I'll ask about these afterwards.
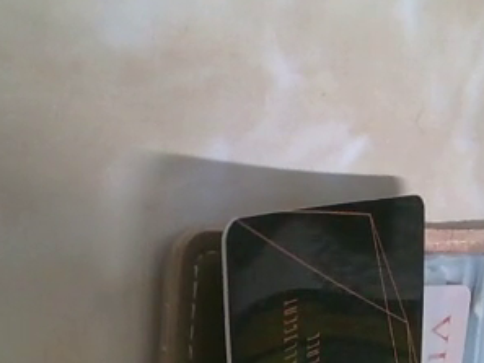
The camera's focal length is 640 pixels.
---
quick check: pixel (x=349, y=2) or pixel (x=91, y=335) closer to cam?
pixel (x=91, y=335)
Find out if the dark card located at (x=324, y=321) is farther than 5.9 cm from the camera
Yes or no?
yes
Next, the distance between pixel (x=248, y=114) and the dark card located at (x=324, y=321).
roughly 3.4 cm
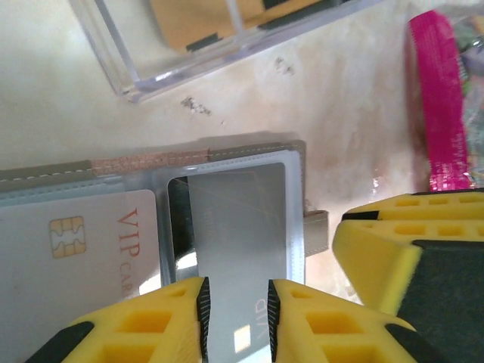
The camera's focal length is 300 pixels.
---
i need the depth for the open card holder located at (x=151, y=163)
roughly 10.8 cm
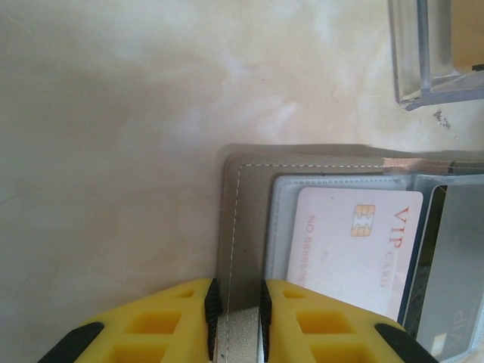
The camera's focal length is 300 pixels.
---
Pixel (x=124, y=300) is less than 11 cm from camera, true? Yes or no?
yes
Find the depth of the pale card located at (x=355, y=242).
roughly 10.1 cm
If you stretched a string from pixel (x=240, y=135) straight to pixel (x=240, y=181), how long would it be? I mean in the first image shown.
roughly 0.7 cm
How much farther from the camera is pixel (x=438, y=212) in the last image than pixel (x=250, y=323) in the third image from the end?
2.4 cm
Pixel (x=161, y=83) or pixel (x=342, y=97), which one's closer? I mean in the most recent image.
pixel (x=161, y=83)
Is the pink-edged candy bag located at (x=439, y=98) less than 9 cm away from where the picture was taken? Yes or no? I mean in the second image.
no
